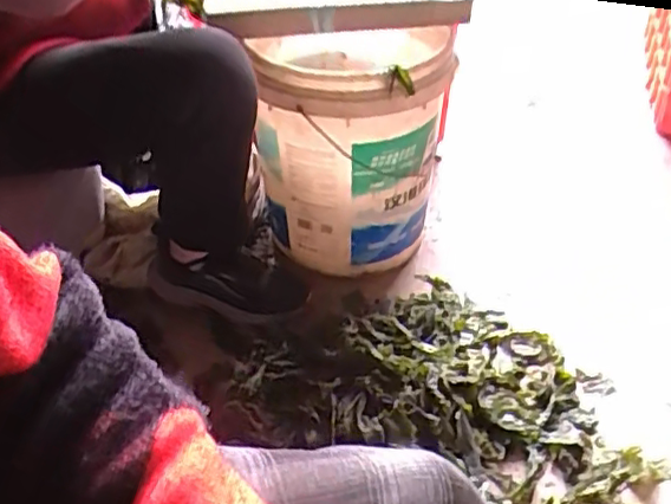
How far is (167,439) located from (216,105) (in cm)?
61.0

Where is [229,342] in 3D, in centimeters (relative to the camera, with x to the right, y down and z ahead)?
(-15.8, 13.5, 106.3)

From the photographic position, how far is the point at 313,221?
1077 mm

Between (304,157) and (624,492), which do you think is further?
(304,157)

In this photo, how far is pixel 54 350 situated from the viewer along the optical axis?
1.053 ft

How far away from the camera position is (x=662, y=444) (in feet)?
3.005

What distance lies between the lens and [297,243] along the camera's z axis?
3.838 feet

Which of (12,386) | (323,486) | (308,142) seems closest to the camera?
(12,386)

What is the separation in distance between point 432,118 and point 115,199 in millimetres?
503

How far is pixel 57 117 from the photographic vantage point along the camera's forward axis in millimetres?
1080

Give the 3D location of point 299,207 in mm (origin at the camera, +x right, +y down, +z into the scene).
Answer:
(-54, -67, 1075)

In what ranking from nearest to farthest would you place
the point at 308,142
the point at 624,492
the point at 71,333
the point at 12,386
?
the point at 12,386 < the point at 71,333 < the point at 624,492 < the point at 308,142

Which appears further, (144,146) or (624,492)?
(144,146)

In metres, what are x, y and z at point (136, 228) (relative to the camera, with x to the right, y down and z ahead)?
(-0.301, -0.035, 1.077)

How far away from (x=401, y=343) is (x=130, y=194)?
0.453m

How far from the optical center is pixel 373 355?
96.2 cm

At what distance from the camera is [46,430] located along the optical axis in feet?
0.995

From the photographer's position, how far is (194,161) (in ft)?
3.195

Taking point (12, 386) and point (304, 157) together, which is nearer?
point (12, 386)

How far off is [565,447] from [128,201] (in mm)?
703

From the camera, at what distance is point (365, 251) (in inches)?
45.37

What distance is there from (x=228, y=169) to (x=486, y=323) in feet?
1.501

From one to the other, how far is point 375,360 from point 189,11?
0.553 metres
